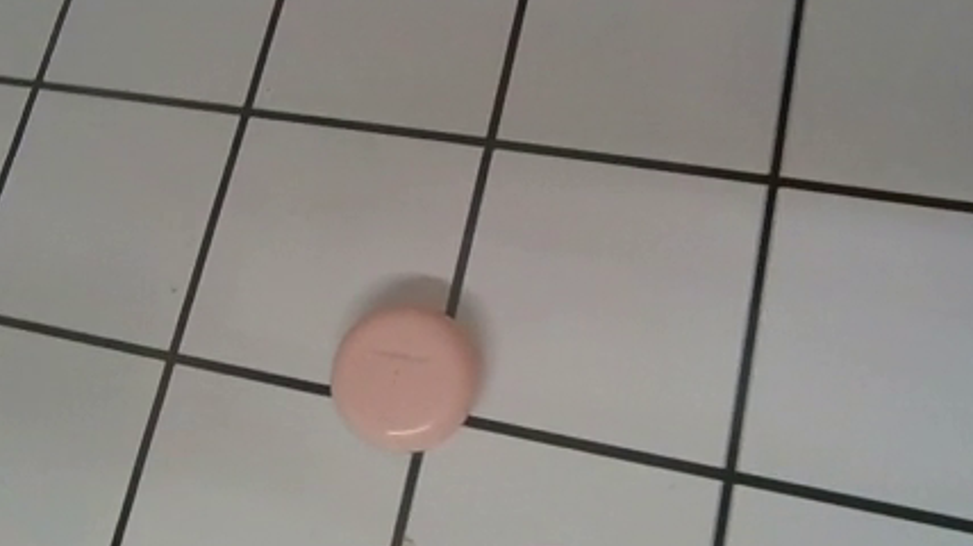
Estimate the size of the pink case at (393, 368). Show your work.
Real size ≈ 4.9 cm
Opposite edges: (341, 339), (470, 411)
Size in the image = sqrt((470 - 341)^2 + (411 - 339)^2) = 148 px
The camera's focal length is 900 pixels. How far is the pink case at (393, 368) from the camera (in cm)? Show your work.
Distance = focal length * real size / size in the image = 900 * 4.9 / 148 = 29.8 cm
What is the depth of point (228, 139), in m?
0.35
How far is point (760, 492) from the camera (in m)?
0.28
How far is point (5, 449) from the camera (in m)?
0.33
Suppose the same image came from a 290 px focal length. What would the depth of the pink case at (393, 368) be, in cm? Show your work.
Distance = focal length * real size / size in the image = 290 * 4.9 / 148 = 9.6 cm
